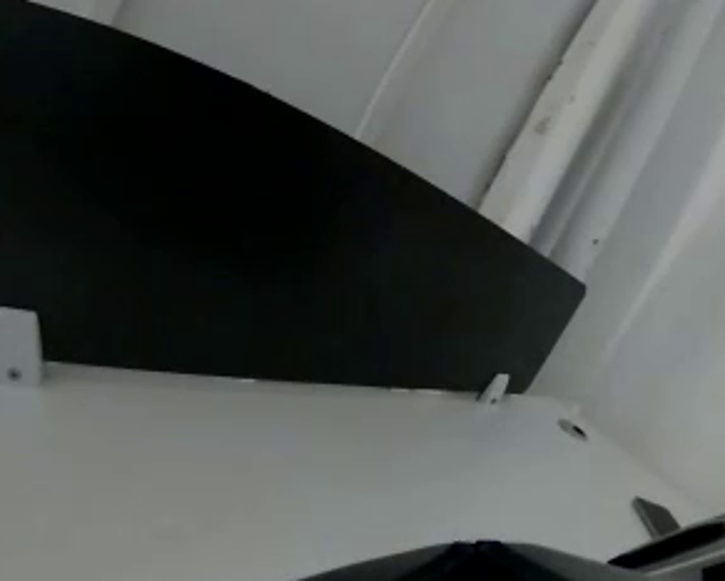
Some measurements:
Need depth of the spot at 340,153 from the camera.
~12.3 inches.
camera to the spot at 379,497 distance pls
~11.5 inches.
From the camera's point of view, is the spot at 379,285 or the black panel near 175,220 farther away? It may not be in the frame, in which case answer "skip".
The spot at 379,285.
